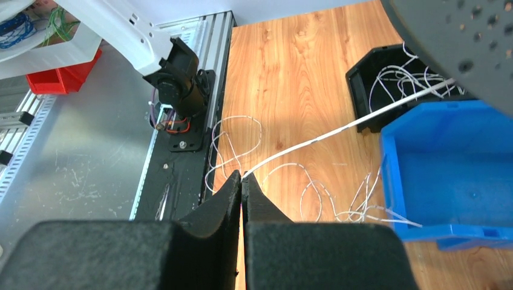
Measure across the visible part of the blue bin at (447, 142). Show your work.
Physical size ≈ 17.3 cm
Opposite edges: (446, 102), (446, 250)
Size in the image = 250 − 102 = 148 px
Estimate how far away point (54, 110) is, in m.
0.662
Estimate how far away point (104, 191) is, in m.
0.499
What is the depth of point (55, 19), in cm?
60.8
